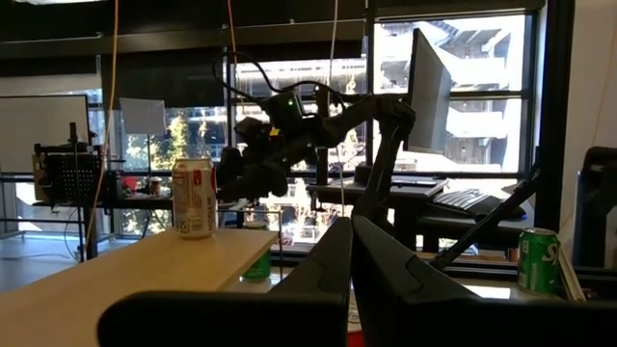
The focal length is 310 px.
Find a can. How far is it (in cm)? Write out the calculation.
Location: (194, 197)
Opposite edges: (173, 199), (215, 197)
Apparent size = √((215 − 173)² + (199 − 197)²) = 42 px
Real size ≈ 6.3 cm
Distance = focal length × real size ÷ apparent size = 310 × 6.3 ÷ 42 = 46.5 cm
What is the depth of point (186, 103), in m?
3.341
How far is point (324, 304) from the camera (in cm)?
3.5
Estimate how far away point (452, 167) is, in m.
3.106
